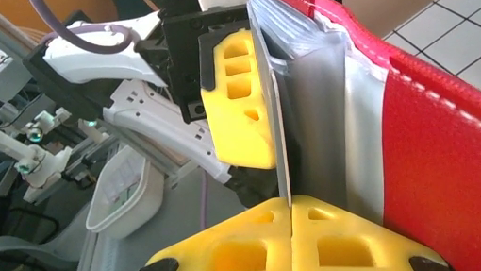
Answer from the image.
<question>The distance from the gripper fingertips to the greyish pockets seen at (325, 105) is what? Roughly is fine.</question>
<answer>31 mm</answer>
